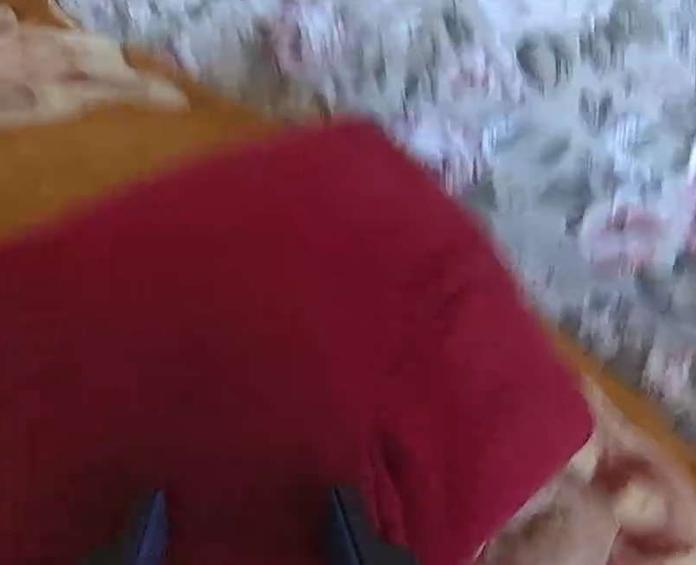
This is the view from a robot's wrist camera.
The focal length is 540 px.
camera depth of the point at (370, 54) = 0.413 meters
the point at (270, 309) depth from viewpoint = 0.149 meters
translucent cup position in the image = not in view
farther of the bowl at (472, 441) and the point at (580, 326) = bowl not visible
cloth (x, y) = (227, 325)
